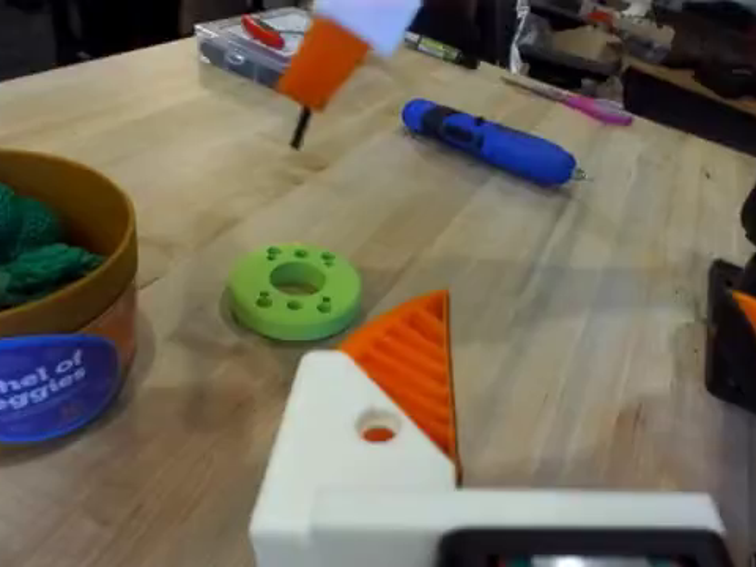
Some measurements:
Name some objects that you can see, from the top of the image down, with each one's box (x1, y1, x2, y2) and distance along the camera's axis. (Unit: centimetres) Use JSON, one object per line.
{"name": "clear plastic box", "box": [195, 8, 310, 88], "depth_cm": 68.3}
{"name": "green black marker", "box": [405, 32, 479, 69], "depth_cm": 92.3}
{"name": "pink pen", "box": [501, 76, 633, 126], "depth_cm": 85.8}
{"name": "blue electric screwdriver", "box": [402, 99, 584, 186], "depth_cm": 61.5}
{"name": "green round disc", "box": [228, 244, 361, 340], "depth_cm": 37.8}

